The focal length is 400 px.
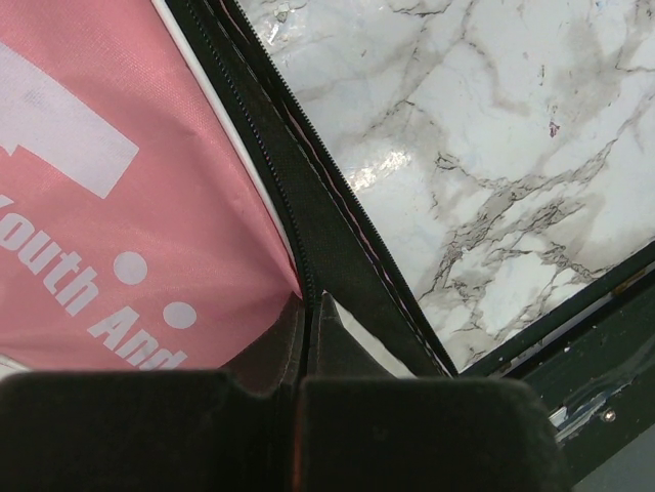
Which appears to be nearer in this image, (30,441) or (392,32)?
(30,441)

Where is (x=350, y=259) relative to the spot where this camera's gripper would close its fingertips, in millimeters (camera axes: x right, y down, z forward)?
(16, -14, 47)

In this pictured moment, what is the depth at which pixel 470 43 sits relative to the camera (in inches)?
7.50

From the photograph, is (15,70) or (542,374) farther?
(542,374)

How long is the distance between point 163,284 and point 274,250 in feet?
0.14

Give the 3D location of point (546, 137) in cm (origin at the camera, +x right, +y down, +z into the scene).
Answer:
(11.8, -6.2, 21.8)

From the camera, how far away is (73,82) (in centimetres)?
13.5

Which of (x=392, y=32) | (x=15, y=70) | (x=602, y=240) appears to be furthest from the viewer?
(x=602, y=240)

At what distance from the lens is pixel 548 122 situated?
0.708 feet

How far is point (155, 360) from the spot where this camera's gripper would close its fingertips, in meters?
0.07

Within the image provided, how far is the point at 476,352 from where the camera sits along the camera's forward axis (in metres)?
0.24

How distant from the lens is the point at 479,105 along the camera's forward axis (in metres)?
0.20

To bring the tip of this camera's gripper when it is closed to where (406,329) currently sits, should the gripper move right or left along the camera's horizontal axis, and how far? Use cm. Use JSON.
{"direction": "right", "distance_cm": 4.8}

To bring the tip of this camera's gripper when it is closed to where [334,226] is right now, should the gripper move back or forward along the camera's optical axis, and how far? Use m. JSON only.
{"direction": "forward", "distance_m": 0.042}

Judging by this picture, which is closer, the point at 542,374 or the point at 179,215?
the point at 179,215

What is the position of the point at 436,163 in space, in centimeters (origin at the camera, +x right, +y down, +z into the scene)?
(5.4, -4.4, 20.2)

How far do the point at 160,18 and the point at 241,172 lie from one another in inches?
2.30

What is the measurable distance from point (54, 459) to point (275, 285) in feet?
0.39

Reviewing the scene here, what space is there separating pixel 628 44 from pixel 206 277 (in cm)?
25.4

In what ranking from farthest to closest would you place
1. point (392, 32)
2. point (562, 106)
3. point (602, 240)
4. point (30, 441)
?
point (602, 240) → point (562, 106) → point (392, 32) → point (30, 441)

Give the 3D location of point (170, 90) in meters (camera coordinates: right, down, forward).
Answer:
(-0.055, -0.055, 0.138)

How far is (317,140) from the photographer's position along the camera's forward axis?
0.18 m

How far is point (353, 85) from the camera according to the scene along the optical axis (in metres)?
0.18

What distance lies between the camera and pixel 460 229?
0.712 ft

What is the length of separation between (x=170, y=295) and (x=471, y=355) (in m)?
0.18

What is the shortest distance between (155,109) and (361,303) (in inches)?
4.96

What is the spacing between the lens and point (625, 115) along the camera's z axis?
0.23m
